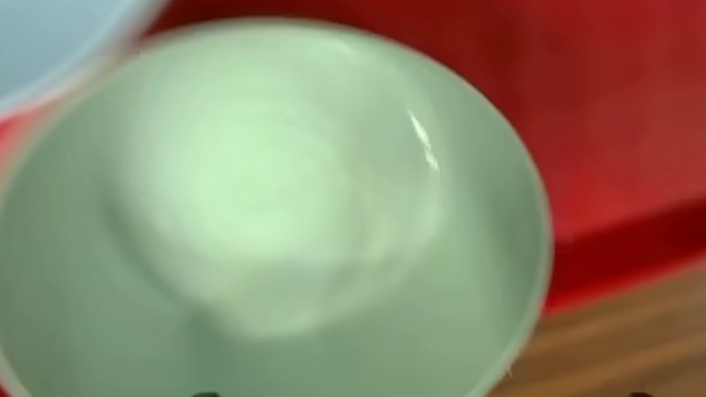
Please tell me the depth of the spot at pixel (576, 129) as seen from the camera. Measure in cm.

20.1

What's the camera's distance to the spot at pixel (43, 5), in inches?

5.8

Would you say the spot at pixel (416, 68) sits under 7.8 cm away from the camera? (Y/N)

N

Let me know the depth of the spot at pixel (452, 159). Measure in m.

0.193

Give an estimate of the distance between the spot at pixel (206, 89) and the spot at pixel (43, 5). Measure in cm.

4.2

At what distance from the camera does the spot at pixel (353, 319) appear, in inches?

8.4

